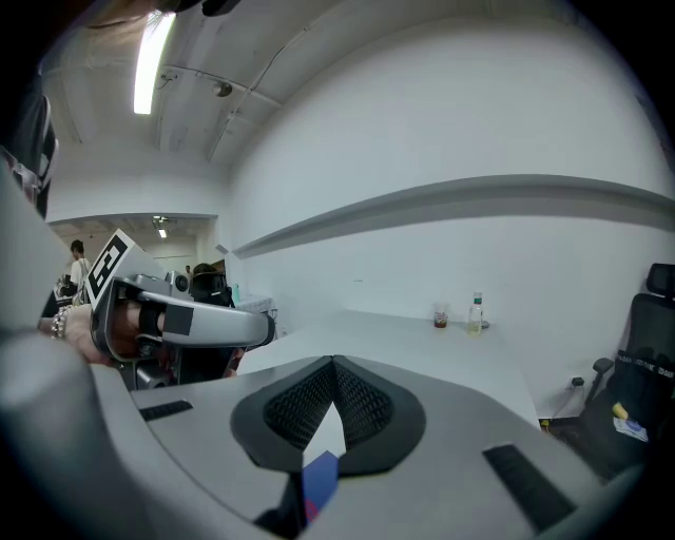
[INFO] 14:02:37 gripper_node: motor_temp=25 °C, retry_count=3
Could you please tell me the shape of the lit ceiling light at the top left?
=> A long, narrow rectangle
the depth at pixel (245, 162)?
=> around 1842 mm
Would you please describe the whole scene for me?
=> This is a wide, fisheye view of a white-walled room, with the gripper's dark textured jaws in the foreground. A white table by the wall holds a cup and a clear bottle, and a black office chair stands to the right. On the left, a hand is holding another device with a black-and-white marker, and a person is visible in the background.
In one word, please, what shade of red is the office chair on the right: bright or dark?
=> Black
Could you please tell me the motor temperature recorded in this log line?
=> The motor temperature recorded is 25 °C.
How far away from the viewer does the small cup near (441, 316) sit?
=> around 715 mm
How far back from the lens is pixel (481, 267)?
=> around 654 mm
